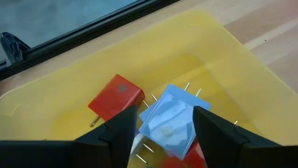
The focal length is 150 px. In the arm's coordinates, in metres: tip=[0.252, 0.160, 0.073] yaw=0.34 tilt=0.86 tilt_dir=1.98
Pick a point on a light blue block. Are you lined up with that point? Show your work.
Light blue block: at (168, 119)
Spot straight below the gripper: (164, 122)
Offset right in the image ~ 0.003 m
Offset up in the image ~ 0.003 m
Image right, in the arm's axes = (cos(yaw), sin(yaw)) = (cos(0.34), sin(0.34)) = (0.943, 0.333)
Image up, in the arm's axes = (-sin(yaw), cos(yaw)) = (-0.333, 0.943)
Move = offset right * image right + offset up * image up = 0.003 * (0.943, 0.333) + 0.003 * (-0.333, 0.943) = (0.002, 0.004) m
Goal = tip + move = (0.252, 0.160) + (0.002, 0.004) = (0.254, 0.164) m
Distance to move = sqrt(0.002**2 + 0.004**2) = 0.004 m
Lined up (within 0.02 m)? 0.004 < 0.02, so yes
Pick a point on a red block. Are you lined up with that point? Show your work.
Red block: at (116, 97)
Spot straight below the gripper: (164, 122)
Offset right in the image ~ -0.056 m
Offset up in the image ~ 0.039 m
Image right, in the arm's axes = (cos(yaw), sin(yaw)) = (cos(0.34), sin(0.34)) = (0.943, 0.333)
Image up, in the arm's axes = (-sin(yaw), cos(yaw)) = (-0.333, 0.943)
Move = offset right * image right + offset up * image up = -0.056 * (0.943, 0.333) + 0.039 * (-0.333, 0.943) = (-0.066, 0.018) m
Goal = tip + move = (0.252, 0.160) + (-0.066, 0.018) = (0.186, 0.178) m
Distance to move = sqrt((-0.066)**2 + 0.018**2) = 0.068 m
Lined up (within 0.02 m)? 0.068 >= 0.02, so no
